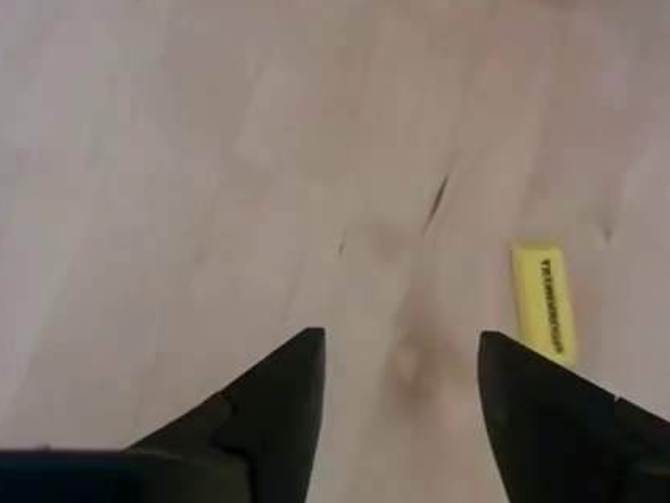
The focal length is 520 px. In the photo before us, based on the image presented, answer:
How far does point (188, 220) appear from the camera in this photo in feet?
0.755

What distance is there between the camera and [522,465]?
0.083m

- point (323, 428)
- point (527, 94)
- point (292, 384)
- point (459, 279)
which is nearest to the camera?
point (292, 384)

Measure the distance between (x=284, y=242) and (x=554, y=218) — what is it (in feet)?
0.441

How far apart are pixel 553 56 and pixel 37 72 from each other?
0.827ft

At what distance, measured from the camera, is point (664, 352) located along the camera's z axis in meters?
0.249

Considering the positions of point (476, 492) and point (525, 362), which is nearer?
point (525, 362)

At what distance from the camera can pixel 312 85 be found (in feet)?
0.819

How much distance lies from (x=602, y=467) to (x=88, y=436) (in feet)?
0.671

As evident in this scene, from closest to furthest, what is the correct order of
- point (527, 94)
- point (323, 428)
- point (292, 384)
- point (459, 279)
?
point (292, 384)
point (323, 428)
point (459, 279)
point (527, 94)

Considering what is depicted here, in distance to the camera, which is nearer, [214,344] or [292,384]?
[292,384]

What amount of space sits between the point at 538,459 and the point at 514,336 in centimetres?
17.2

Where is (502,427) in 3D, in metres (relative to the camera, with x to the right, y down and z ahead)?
(0.030, 0.032, 0.091)

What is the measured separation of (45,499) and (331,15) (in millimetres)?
260

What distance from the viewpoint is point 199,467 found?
0.142 feet

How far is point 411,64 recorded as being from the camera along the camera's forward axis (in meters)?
0.259

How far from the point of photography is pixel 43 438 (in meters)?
0.207

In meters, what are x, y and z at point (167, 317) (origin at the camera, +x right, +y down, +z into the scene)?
(-0.071, 0.028, 0.221)

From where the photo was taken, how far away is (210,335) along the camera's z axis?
22.2cm

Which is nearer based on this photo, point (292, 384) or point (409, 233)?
point (292, 384)

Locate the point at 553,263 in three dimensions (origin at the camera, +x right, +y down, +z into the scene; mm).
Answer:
(102, 6, 238)

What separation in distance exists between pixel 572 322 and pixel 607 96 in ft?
0.415

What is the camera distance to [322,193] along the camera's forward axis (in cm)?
24.0
